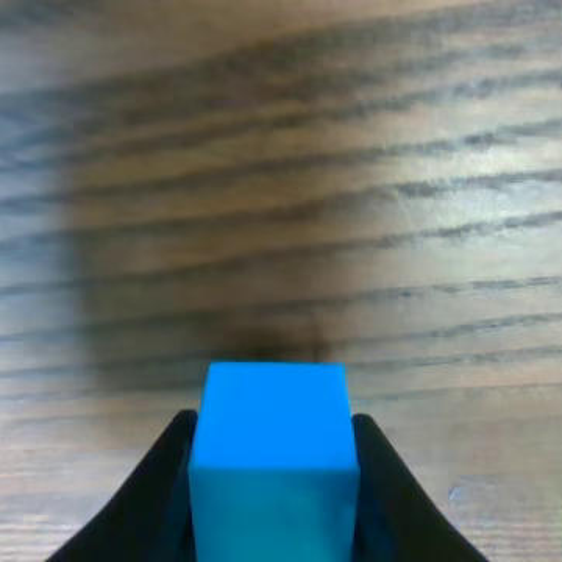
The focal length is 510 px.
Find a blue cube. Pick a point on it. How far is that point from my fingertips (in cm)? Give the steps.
Where the fingertips would meet: at (276, 437), depth ≈ 9.8 cm
Blue cube: at (275, 470), depth ≈ 7.5 cm
Forward = object depth - fingertip depth = 7.5 - 9.8 = -2.3 cm
Right of the fingertips ≈ 0.0 cm
Down from the fingertips ≈ -0.2 cm
Total distance = sqrt(forward^2 + right^2 + down^2) = sqrt((-2.3)^2 + 0.0^2 + (-0.2)^2) = 2.3 cm
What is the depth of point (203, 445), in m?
0.08
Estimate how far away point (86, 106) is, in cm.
7.9
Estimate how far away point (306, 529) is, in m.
0.08
